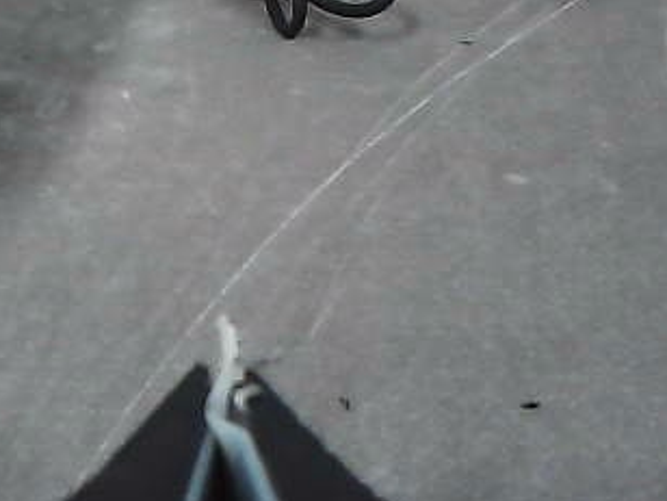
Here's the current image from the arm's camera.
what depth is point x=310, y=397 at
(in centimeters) Depth: 29.3 centimeters.
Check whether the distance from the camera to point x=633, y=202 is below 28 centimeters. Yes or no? no
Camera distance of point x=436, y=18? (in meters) Roughly 0.511 meters from the viewpoint.
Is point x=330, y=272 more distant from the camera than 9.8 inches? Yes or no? yes
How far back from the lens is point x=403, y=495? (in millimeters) Roughly 265 millimeters.
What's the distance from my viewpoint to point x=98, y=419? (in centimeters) Estimated at 28.7 centimeters.
